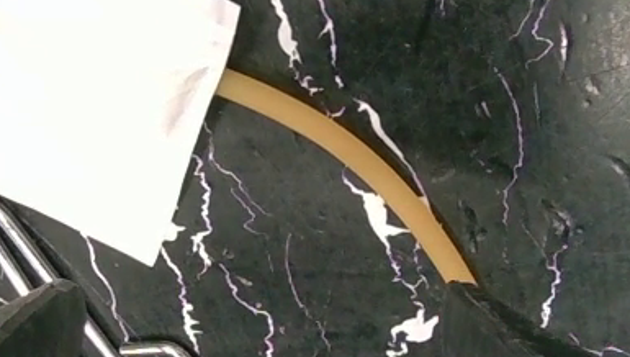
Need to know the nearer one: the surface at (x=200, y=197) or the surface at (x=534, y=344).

the surface at (x=534, y=344)

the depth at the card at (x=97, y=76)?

0.18 m

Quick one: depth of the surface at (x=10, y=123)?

0.20 m

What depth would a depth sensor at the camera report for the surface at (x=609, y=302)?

0.19 m

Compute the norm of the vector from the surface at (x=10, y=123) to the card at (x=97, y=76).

0.04 m

